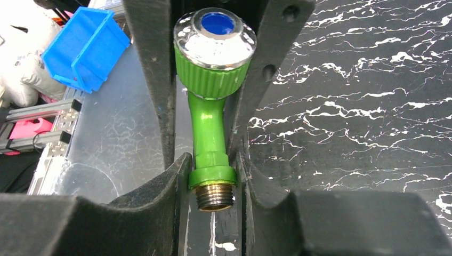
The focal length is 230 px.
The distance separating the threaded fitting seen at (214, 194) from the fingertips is 2.7 in.
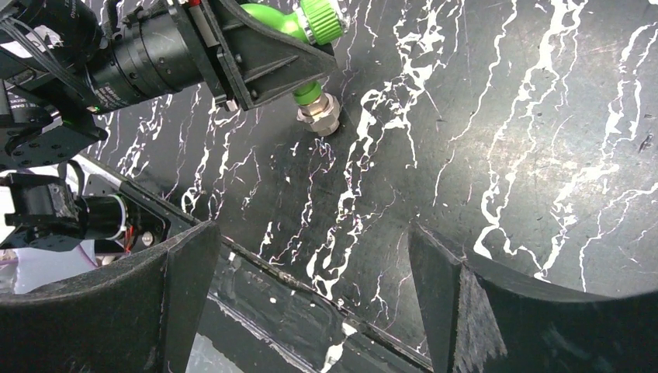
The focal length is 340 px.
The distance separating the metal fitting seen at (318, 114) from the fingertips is 7.7 in.
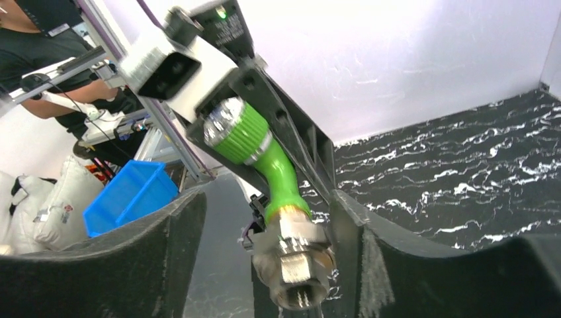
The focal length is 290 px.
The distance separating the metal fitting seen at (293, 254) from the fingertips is 1.3 in.
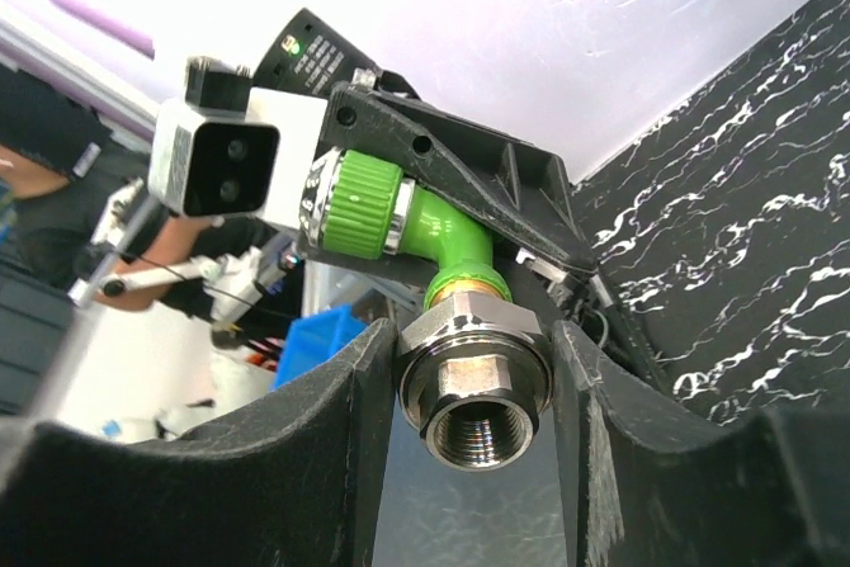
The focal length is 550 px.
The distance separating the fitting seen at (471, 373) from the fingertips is 0.9 in.
